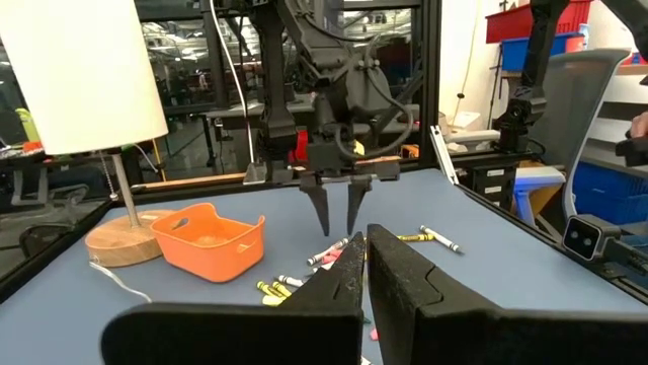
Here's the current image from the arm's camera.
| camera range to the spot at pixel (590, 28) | 214 centimetres |
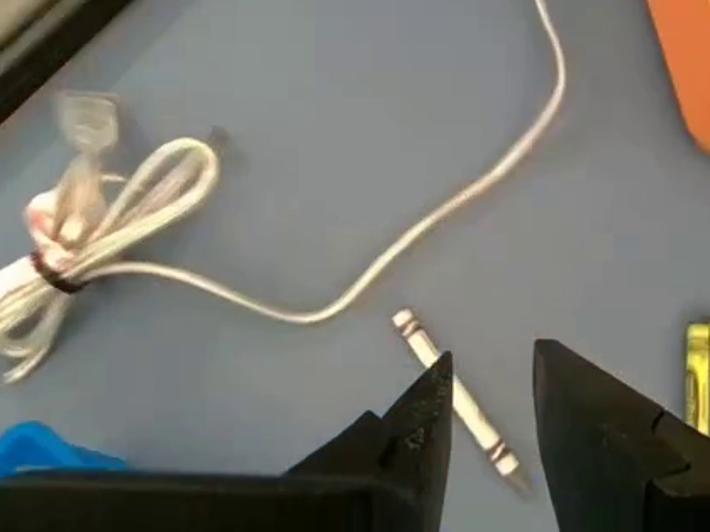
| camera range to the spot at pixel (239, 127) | 27 centimetres |
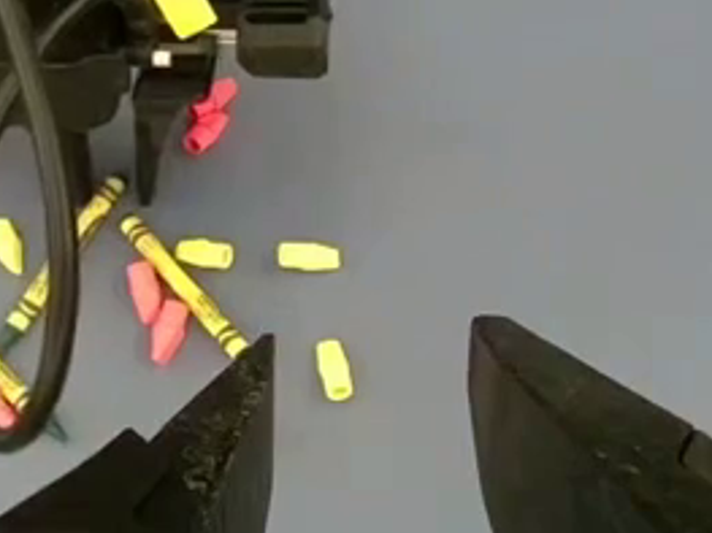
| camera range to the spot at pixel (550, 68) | 42 centimetres |
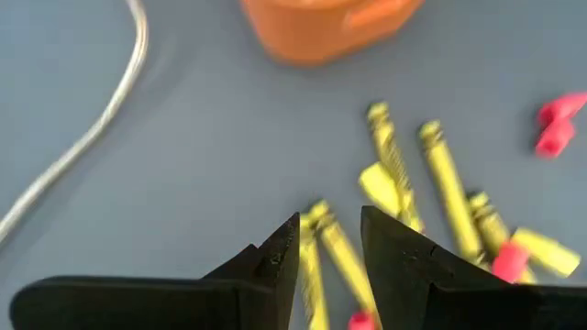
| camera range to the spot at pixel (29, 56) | 16 centimetres |
